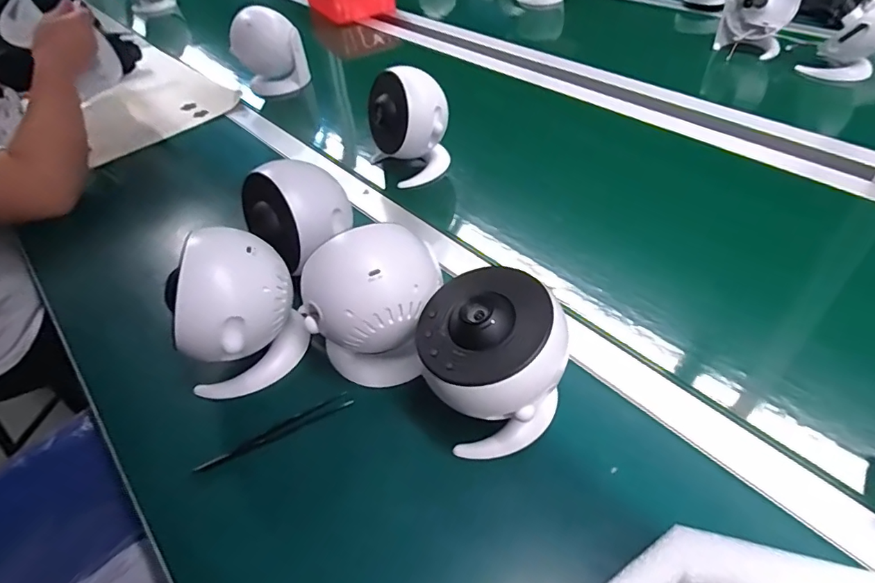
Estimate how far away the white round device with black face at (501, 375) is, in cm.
39.5
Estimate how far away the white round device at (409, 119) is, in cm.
67.0
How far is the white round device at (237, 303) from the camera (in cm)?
42.7
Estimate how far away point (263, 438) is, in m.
0.416
